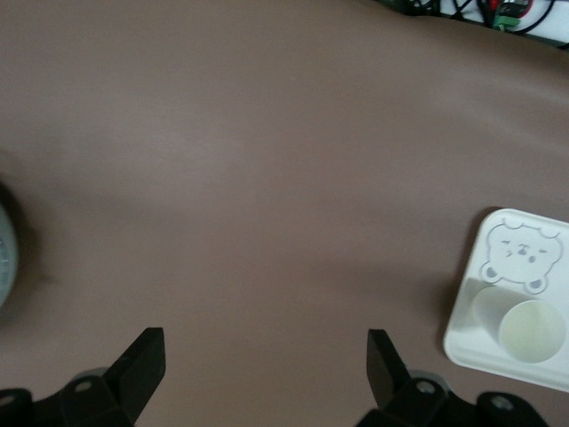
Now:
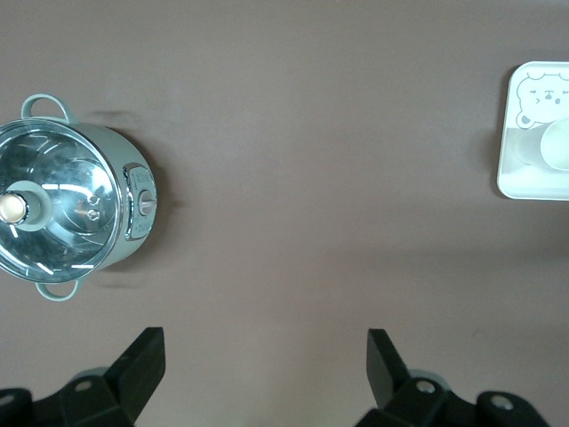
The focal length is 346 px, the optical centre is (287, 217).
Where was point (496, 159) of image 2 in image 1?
[448, 310]
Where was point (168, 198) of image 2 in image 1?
[35, 270]
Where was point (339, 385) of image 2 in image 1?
out of view
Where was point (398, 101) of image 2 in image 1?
[345, 216]
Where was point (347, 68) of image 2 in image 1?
[289, 162]
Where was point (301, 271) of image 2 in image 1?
[187, 393]
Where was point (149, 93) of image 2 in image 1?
[35, 134]
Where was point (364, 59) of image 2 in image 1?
[314, 155]
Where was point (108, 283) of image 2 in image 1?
out of view
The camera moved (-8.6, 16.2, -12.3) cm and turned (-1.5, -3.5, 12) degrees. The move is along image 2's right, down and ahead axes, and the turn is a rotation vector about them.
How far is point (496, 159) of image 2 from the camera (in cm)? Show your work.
In image 1: (448, 310)
Lens distortion: small
Without the rotation = (448, 310) rotated by (1.5, 3.5, -12) degrees = (489, 265)
Shift in y = 265 - 159 = 106 px
Pixels from centre = 265 - 217 = 48 px
Depth = (focal length · move down - pixels from centre · move ahead) / shift = (346 · 16.2 - 48 · (-12.3)) / 106 = (5605.2 - (-590.4)) / 106 = 6195.6 / 106 = 58.4 cm
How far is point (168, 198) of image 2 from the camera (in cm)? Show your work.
In image 1: (35, 270)
Lens distortion: small
Without the rotation = (35, 270) rotated by (1.5, 3.5, -12) degrees = (82, 306)
Shift in y = 306 - 198 = 108 px
Pixels from centre = 306 - 217 = 89 px
Depth = (focal length · move down - pixels from centre · move ahead) / shift = (346 · 16.2 - 89 · (-12.3)) / 108 = (5605.2 - (-1094.7)) / 108 = 6699.9 / 108 = 62.0 cm
